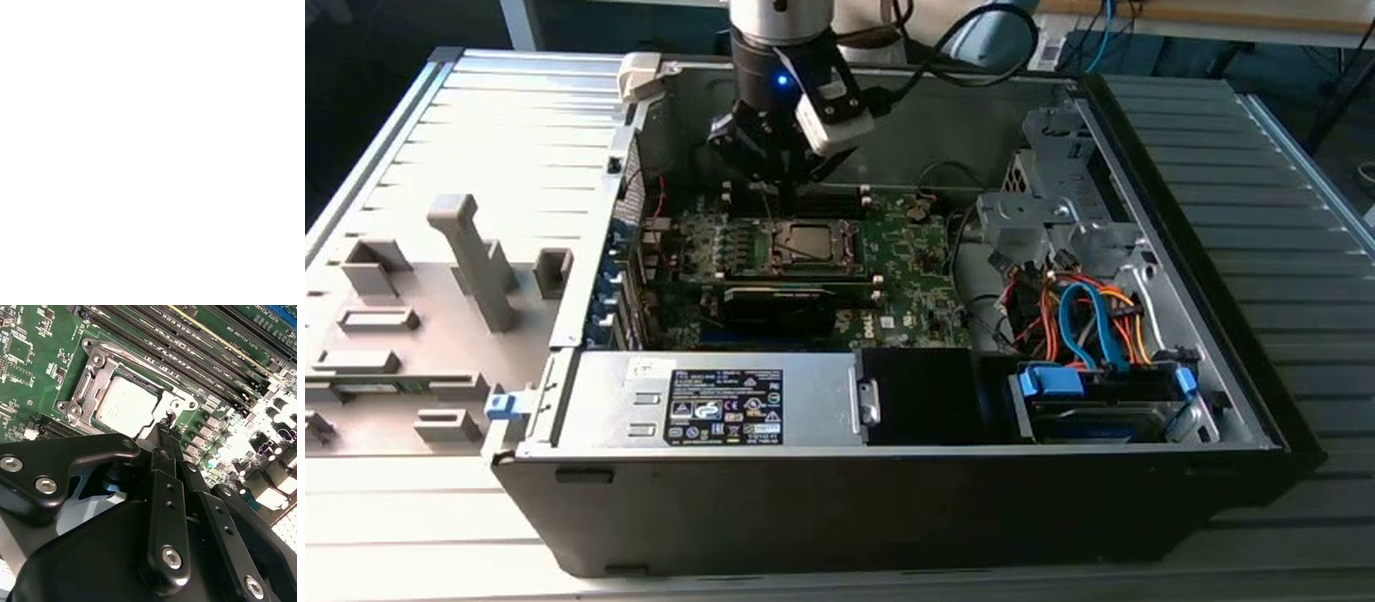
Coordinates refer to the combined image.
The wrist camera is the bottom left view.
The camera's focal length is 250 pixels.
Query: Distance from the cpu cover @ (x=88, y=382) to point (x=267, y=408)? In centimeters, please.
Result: 14.7 centimeters
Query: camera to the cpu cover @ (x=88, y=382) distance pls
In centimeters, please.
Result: 19.0 centimeters
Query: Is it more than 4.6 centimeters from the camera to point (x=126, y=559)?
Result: Yes
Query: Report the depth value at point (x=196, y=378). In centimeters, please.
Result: 19.1 centimeters
